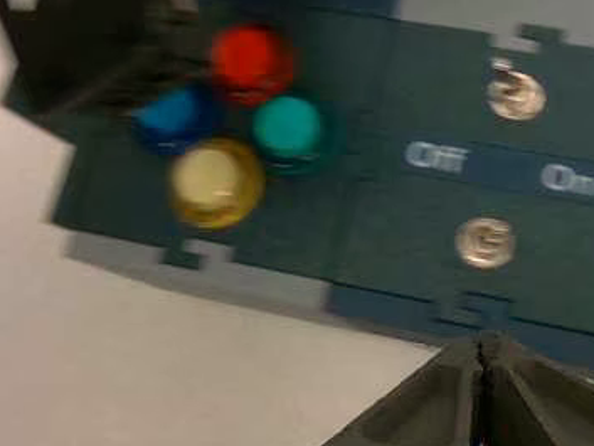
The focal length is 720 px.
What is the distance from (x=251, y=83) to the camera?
0.267 m

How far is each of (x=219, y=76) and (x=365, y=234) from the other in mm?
80

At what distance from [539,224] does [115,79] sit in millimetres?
136

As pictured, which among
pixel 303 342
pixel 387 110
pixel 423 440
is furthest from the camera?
pixel 303 342

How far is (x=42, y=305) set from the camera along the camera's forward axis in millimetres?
354

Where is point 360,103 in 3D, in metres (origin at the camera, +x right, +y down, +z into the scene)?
(0.024, -0.043, 0.260)

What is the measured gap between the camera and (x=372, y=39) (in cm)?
26.6

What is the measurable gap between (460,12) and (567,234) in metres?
0.093

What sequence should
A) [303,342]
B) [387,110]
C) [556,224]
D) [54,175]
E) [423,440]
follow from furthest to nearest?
[54,175] > [303,342] > [387,110] > [556,224] > [423,440]

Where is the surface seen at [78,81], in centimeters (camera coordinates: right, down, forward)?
(-5.1, -3.4, 18.7)

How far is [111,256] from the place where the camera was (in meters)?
0.273

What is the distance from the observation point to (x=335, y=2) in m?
0.274

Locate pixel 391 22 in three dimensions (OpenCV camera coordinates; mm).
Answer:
(36, -75, 266)

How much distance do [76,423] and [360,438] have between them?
27.2cm

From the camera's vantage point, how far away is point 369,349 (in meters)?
0.304

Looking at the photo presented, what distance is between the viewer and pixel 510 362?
0.115m

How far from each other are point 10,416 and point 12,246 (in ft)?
0.256

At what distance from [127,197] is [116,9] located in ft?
0.361

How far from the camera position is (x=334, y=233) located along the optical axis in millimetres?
251

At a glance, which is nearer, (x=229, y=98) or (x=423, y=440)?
(x=423, y=440)

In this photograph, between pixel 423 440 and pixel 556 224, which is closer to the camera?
pixel 423 440

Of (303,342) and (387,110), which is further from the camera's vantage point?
(303,342)

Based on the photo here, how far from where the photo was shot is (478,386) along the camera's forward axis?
0.370 ft
